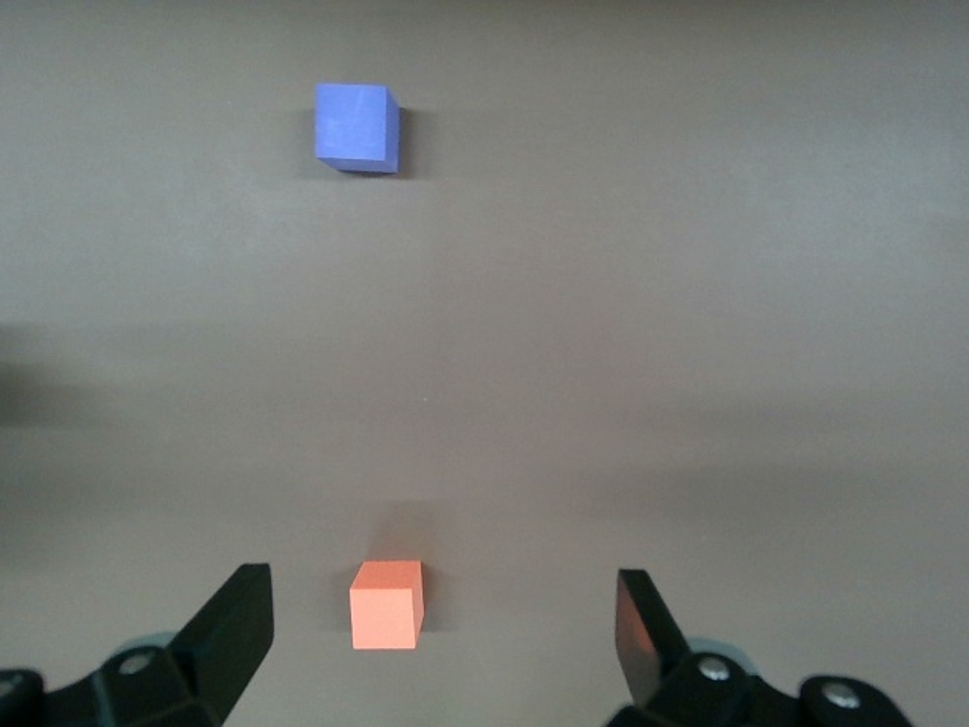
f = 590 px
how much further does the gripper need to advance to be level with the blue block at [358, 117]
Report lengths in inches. 14.0 in
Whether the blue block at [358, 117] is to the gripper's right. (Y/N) N
